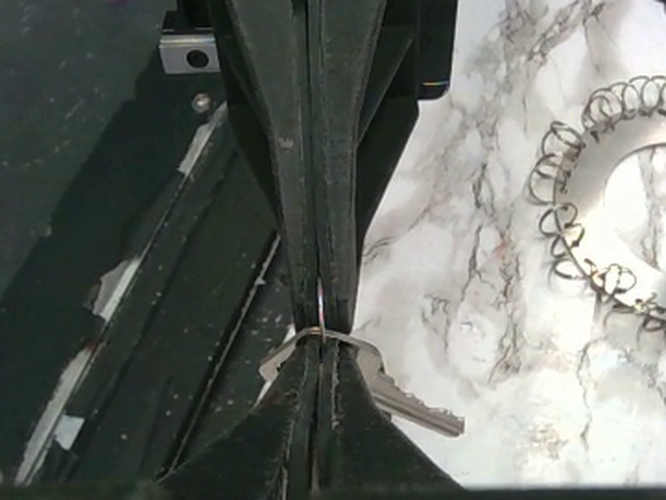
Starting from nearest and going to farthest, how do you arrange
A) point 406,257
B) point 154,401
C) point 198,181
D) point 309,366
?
point 309,366 → point 154,401 → point 406,257 → point 198,181

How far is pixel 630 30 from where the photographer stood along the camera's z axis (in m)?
0.459

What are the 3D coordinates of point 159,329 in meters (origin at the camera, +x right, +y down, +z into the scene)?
(-0.092, 0.042, 0.386)

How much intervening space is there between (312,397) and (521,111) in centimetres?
35.6

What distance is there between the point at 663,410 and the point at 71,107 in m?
0.380

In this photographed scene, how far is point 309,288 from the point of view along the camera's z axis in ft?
0.480

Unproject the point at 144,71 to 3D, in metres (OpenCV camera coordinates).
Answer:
(-0.119, -0.113, 0.463)

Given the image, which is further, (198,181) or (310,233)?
(198,181)

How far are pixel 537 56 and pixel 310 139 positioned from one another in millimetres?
351

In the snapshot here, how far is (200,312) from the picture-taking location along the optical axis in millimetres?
389

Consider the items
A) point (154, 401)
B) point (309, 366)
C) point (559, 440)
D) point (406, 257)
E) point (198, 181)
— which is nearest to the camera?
point (309, 366)

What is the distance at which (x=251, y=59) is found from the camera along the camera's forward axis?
14.4 centimetres

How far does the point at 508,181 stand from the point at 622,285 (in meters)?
0.086

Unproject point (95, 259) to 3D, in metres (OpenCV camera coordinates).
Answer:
(-0.131, 0.005, 0.404)

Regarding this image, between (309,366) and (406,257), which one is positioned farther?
(406,257)

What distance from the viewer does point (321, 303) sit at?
0.147 m

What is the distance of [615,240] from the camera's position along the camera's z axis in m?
0.392

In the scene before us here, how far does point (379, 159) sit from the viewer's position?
0.587 ft

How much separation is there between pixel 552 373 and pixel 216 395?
0.171 metres

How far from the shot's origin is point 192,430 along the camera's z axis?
36.4 centimetres

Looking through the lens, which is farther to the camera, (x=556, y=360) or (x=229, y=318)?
(x=229, y=318)

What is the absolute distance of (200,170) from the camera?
427 mm

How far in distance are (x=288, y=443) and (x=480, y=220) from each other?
0.323 meters
